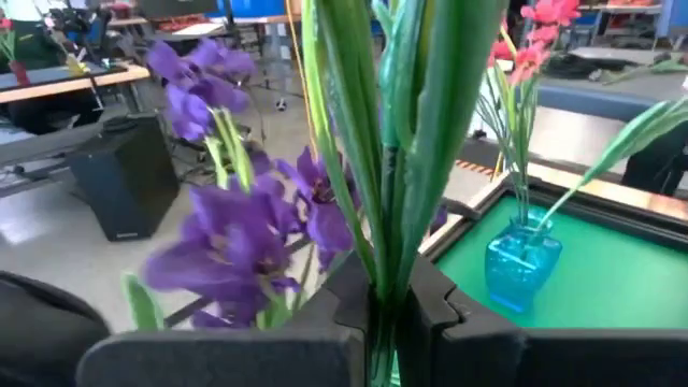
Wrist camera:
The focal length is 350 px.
Q1. Say whether the spot at (131, 238) sits closer to the lens than the spot at (605, 186) does. Return a boolean.
A1. false

Q2. Now find how far the spot at (74, 199) is from the spot at (577, 98). [feet]
A2. 10.1 ft

Q3. Can you tell how far the spot at (74, 199) is from the camera? [feet]
A3. 8.3 ft

Q4. I want to know how far the spot at (434, 191) is from the spot at (22, 172). [feet]
A4. 10.1 ft

Q5. How far is the spot at (65, 124) from where the picture was taken? [feet]
A5. 7.4 ft

Q6. How far away from the viewer does the spot at (577, 98) sit? [feet]
A6. 2.7 ft

